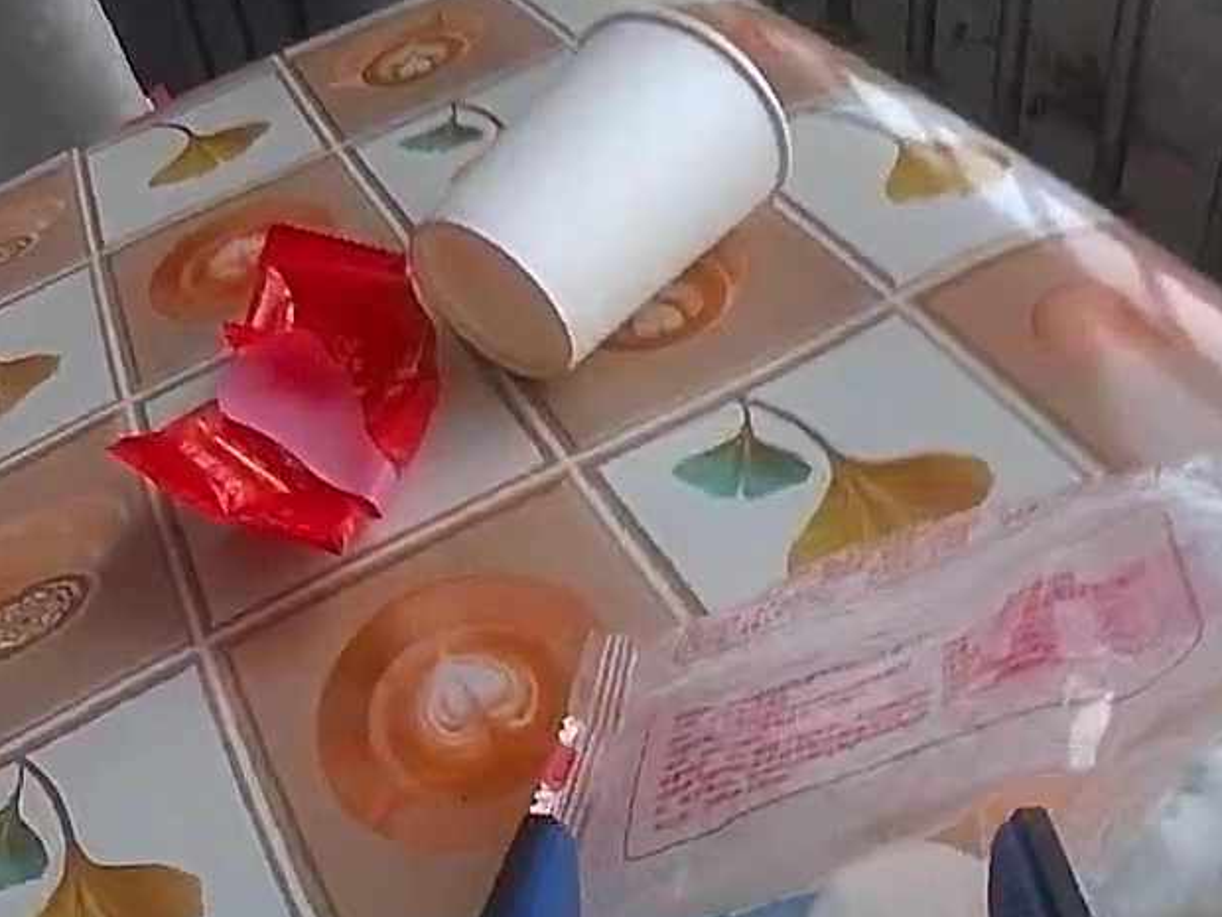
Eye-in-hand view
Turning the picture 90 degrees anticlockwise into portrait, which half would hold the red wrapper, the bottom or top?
Bottom.
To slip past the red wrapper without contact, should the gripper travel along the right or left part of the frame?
Right.
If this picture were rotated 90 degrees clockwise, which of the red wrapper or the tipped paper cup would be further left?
The red wrapper.
